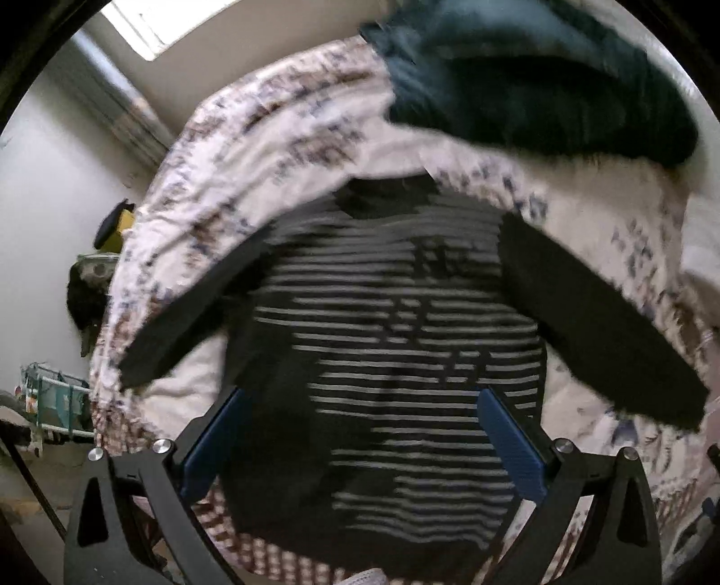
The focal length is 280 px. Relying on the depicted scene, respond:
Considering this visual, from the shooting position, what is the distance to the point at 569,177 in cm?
39.6

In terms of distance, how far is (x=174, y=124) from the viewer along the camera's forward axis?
1326mm

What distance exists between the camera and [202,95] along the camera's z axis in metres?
1.17

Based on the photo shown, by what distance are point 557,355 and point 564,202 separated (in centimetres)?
29.1

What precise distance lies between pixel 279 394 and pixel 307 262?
228mm

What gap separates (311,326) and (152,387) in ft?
1.42

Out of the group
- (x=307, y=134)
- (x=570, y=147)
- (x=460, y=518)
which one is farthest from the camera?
(x=307, y=134)

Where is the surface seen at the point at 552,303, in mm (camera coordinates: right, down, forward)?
(277, -2, 329)

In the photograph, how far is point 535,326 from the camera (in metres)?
0.34

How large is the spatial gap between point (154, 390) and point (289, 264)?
0.43 m

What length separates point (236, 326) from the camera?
0.47 metres

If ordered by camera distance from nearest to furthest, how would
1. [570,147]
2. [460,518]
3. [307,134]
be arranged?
[460,518], [570,147], [307,134]

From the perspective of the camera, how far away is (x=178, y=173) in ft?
2.53

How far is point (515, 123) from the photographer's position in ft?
1.22

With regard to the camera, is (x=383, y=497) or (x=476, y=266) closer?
(x=383, y=497)

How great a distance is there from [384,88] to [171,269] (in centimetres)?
76.1

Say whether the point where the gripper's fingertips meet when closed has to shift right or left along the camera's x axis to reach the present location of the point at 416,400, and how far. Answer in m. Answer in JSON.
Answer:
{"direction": "right", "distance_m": 0.075}

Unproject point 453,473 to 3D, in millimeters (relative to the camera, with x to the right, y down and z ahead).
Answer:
(124, 227, 305)

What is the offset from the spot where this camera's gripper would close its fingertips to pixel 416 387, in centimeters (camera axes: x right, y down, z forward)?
(7.6, 7.9, 23.3)

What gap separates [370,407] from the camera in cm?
36.9

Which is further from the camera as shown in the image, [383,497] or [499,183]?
[499,183]

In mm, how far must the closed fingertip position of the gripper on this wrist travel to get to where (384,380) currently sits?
259

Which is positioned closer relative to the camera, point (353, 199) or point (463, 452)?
point (463, 452)

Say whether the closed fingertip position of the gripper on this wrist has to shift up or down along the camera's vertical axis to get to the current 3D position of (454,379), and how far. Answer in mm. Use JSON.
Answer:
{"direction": "down", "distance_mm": 67}

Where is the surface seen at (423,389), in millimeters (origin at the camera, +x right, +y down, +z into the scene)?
(85, 116, 360)

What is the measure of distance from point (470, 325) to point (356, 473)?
0.27 metres

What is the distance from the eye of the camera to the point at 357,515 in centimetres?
31.1
